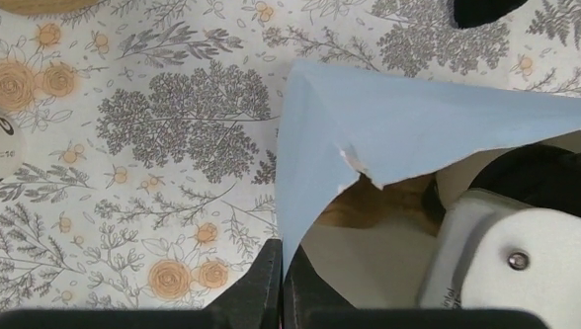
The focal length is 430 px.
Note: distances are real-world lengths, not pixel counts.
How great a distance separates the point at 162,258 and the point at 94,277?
66mm

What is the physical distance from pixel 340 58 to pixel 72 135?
9.80 inches

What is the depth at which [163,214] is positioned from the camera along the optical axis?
0.388 meters

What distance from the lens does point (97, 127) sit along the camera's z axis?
380mm

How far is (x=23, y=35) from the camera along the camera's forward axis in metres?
0.373

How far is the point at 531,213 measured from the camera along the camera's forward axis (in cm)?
10.3

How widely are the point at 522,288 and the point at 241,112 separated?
0.309 meters

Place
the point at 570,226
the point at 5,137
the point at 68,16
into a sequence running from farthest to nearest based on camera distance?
the point at 68,16 → the point at 5,137 → the point at 570,226

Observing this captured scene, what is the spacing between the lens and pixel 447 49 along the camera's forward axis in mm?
391

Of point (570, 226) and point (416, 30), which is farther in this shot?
point (416, 30)

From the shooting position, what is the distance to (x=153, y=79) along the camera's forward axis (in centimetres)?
38.0

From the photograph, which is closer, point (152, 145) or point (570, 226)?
point (570, 226)

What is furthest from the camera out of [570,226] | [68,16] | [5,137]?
[68,16]

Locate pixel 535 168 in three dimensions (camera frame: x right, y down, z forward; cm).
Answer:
(14.3, 0.2, 24.6)

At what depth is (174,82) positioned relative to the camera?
1.251ft

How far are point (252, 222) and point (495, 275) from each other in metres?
0.300

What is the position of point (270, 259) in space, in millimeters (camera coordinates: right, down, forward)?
(-6, 27, 119)

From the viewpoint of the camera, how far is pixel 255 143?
388 millimetres

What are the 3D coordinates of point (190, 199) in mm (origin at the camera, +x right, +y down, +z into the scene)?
(-92, 32, 388)

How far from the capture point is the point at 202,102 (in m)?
0.383

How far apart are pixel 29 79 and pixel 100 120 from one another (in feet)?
0.229

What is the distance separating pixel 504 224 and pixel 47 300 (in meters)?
0.414

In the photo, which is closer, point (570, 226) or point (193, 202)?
point (570, 226)
